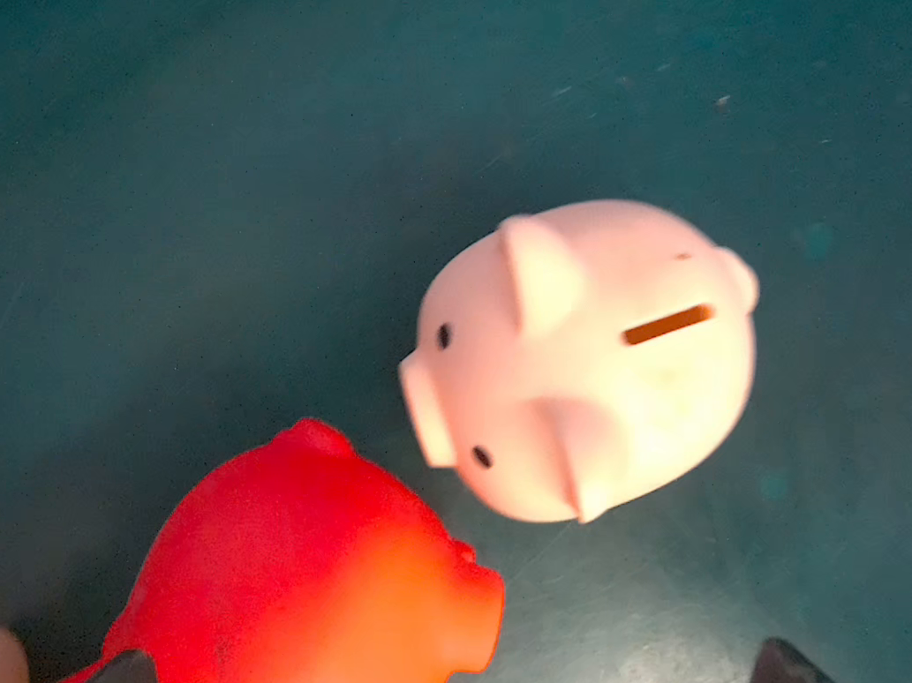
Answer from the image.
Q1. If the peach pig seen at <592, 361> were moved slightly leftward in the frame, would it get farther from the red pig seen at <288, 617> in the image?
A1. no

Q2. To grab the red pig seen at <288, 617> from the side while staying clear of the peach pig seen at <592, 361>, approach from its left or right side, camera's view?
A2. left

